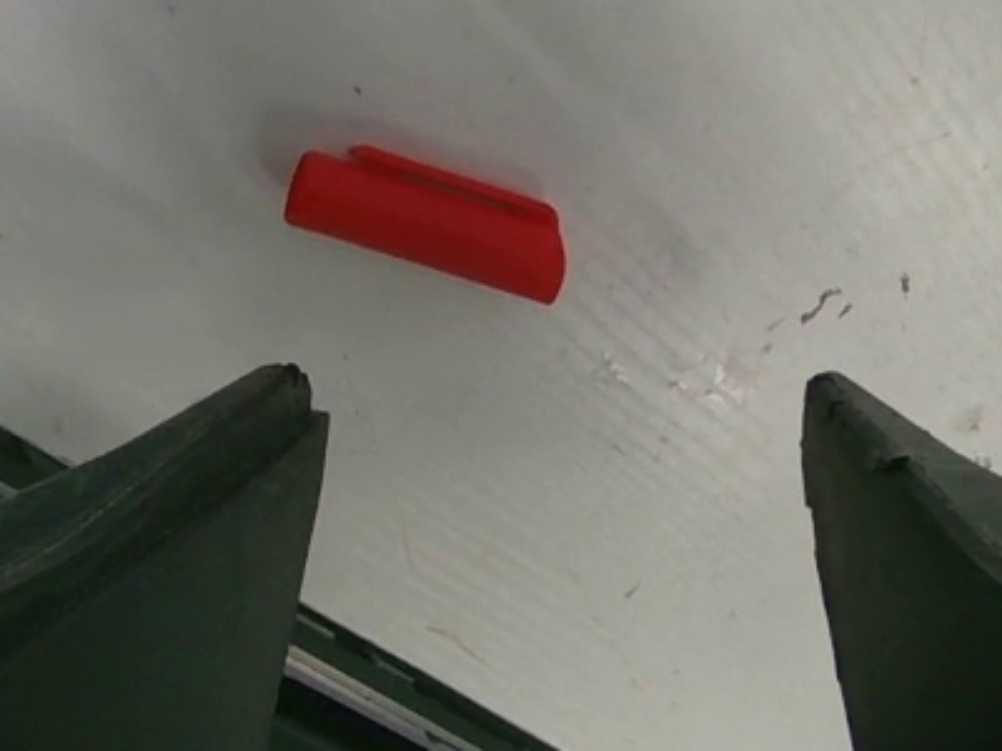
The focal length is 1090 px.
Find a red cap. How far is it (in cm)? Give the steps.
Pixel: (379, 201)
Edge pixels: (293, 173), (563, 257)
Apparent size = sqrt((563 - 293)**2 + (257 - 173)**2) = 283 px
True size ~ 4.2 cm
Distance from the camera = focal length * true size / apparent size = 1090 * 4.2 / 283 = 16.2 cm
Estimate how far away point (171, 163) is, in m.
0.15
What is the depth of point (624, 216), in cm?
17.4
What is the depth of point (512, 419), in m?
0.19
